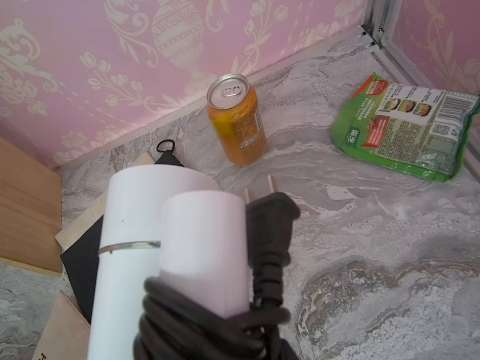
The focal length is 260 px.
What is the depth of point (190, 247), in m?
0.09
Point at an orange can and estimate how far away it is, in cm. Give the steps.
Position in the image: (233, 112)
Endpoints: (212, 124), (260, 115)
Span in the image = √((260 - 212)² + (124 - 115)²) = 49 px
Physical span ≈ 6.1 cm
Distance = focal length · physical span / span in the image = 260 · 6.1 / 49 = 32.4 cm
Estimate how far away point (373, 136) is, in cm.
34.6
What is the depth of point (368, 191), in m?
0.33
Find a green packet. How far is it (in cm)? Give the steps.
Position in the image: (401, 127)
Endpoints: (392, 168), (416, 86)
Span in the image = √((416 - 392)² + (168 - 86)²) = 85 px
Physical span ≈ 10.5 cm
Distance = focal length · physical span / span in the image = 260 · 10.5 / 85 = 32.1 cm
